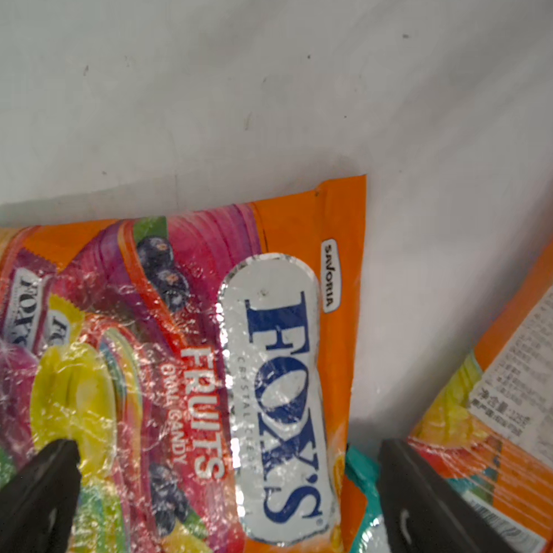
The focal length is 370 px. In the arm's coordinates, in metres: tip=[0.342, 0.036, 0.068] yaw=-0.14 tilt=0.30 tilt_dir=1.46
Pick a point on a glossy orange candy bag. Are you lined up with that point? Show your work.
Glossy orange candy bag: at (156, 338)
Spot straight below the gripper: (231, 389)
Error right in the picture ≈ -0.026 m
Error up in the picture ≈ 0.015 m
Picture right, in the arm's axes = (cos(yaw), sin(yaw)) = (cos(-0.14), sin(-0.14)) = (0.990, -0.140)
Picture up, in the arm's axes = (-sin(yaw), cos(yaw)) = (0.140, 0.990)
Move = error right × picture right + error up × picture up = -0.026 × (0.990, -0.140) + 0.015 × (0.140, 0.990) = (-0.024, 0.018) m
Goal = tip + move = (0.342, 0.036) + (-0.024, 0.018) = (0.318, 0.054) m
Length of the move = √((-0.024)² + 0.018²) = 0.030 m
Lined up (within 0.02 m)? 0.030 ≥ 0.02, so no
